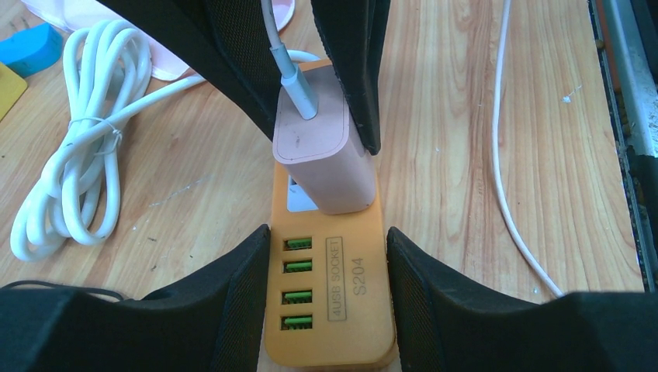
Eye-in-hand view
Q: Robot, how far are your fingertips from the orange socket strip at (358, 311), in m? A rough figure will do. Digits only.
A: 0.04
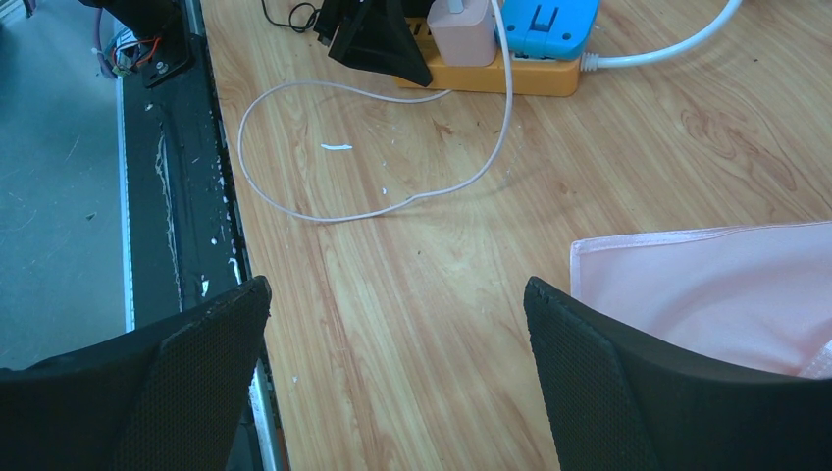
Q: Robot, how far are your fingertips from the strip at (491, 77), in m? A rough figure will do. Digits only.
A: 0.24
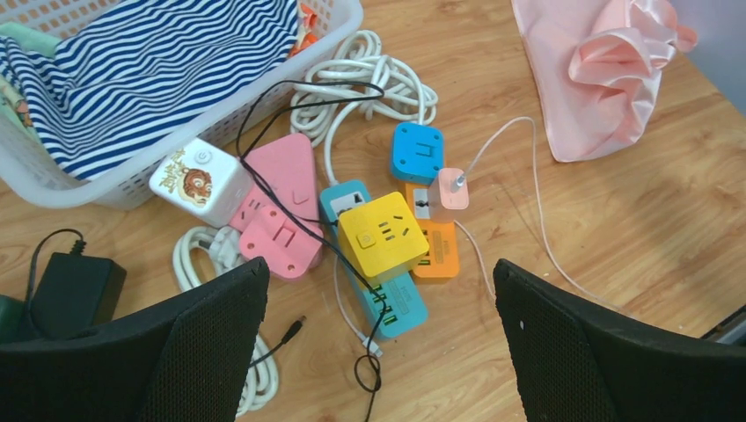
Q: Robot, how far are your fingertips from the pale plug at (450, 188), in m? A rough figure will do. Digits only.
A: 0.22
